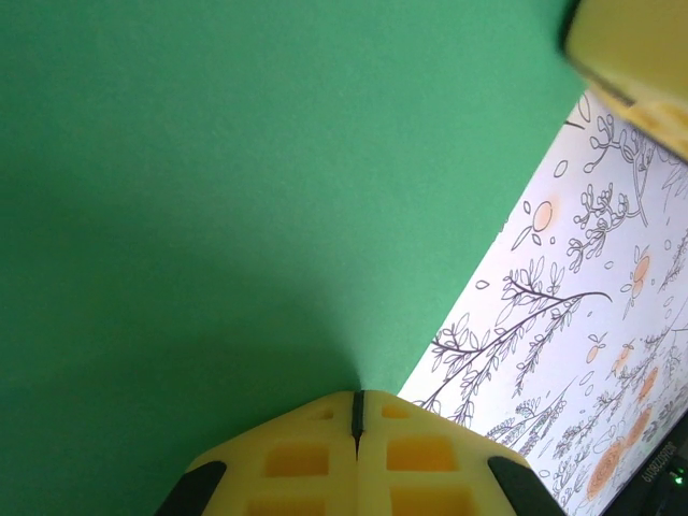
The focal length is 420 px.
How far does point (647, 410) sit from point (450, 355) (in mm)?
231

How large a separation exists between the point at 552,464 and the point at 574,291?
0.093 metres

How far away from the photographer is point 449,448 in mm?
67

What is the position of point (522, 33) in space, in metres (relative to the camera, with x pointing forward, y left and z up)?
(0.088, -0.037, 0.048)

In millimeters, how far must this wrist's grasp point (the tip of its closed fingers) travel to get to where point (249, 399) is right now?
27

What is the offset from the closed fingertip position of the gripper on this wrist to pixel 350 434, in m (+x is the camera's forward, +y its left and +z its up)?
(-0.023, 0.001, 0.005)

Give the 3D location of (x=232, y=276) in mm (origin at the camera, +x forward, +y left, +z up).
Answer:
(67, 18, -3)

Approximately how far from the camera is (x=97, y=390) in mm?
61

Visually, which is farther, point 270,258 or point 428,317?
point 428,317

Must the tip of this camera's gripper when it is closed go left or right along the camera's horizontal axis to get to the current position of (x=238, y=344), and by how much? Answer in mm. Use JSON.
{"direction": "left", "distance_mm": 21}

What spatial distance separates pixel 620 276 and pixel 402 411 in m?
0.133

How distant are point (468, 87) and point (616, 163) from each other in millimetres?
81

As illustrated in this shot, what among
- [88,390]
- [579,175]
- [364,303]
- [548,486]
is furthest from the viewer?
[548,486]

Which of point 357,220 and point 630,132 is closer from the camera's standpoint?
point 357,220

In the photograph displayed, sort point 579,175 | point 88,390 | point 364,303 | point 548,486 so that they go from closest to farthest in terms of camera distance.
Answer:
point 88,390
point 364,303
point 579,175
point 548,486

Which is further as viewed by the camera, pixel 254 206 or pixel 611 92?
pixel 611 92

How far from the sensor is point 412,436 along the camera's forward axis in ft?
0.230

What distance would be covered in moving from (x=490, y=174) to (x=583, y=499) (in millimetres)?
233

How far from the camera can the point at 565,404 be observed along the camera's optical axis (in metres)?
0.173

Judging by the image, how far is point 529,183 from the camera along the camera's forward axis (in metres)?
0.108

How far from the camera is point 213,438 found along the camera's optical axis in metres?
0.076

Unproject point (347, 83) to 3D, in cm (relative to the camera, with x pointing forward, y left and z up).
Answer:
(6.8, 0.0, 2.9)

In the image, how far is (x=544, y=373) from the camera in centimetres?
15.1

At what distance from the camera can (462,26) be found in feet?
0.255

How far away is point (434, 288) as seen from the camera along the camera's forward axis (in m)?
0.098

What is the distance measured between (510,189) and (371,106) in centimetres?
4.9

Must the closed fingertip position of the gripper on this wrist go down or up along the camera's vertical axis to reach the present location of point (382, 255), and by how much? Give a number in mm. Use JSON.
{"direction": "up", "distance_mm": 35}
